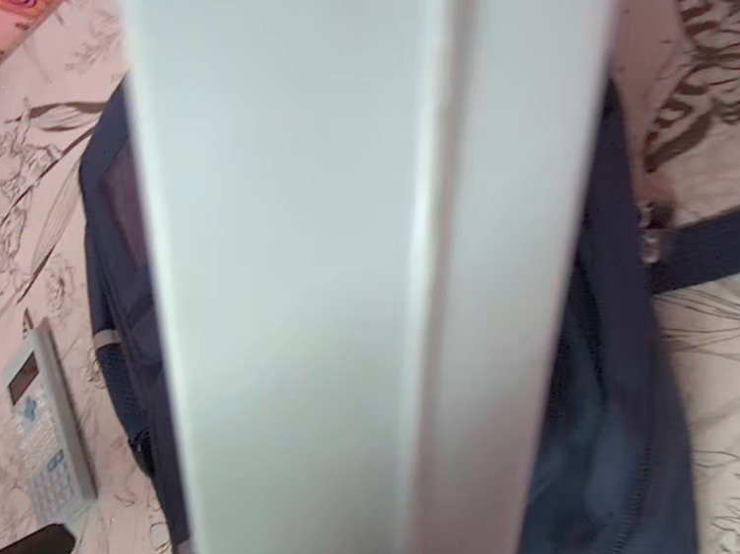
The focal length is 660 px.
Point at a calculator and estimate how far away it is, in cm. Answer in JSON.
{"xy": [58, 475], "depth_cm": 56.4}
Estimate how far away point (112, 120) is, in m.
0.448
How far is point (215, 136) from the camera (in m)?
0.044
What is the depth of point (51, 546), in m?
0.254
